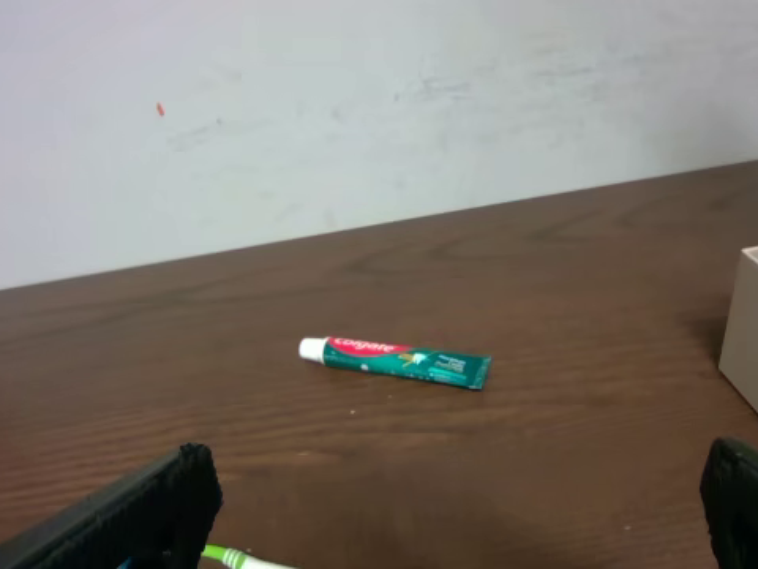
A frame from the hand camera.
Query: How much more forward travel do the fingers need to be level with the tube seen at (460, 370)?
[A] 23 cm
[B] 36 cm
Result: [A]
